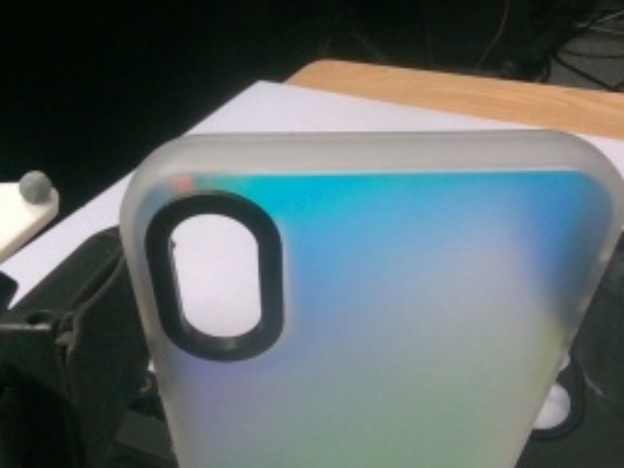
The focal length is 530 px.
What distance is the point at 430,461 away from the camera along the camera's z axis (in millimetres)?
94

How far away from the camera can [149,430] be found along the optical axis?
161 mm

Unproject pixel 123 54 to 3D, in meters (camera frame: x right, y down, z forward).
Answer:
(-0.396, -0.376, 1.093)

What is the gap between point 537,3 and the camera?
1.523 m

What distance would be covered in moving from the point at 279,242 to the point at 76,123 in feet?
3.590

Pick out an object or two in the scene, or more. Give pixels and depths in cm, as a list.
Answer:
- case (376,335): 7.7 cm

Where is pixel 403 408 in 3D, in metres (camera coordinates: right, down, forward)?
(0.015, 0.028, 0.086)

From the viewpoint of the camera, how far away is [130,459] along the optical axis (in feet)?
0.542

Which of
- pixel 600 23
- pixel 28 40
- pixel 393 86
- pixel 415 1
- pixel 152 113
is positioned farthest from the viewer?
pixel 600 23

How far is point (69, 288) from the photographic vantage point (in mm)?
74

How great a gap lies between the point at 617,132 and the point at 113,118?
3.169 feet

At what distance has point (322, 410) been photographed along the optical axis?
8.5 cm

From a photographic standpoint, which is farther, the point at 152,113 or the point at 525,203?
the point at 152,113

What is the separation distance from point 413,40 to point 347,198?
1.589 m

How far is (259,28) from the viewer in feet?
4.620

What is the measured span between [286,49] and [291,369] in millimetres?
1534

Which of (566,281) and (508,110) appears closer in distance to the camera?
(566,281)

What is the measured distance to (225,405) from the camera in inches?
3.26
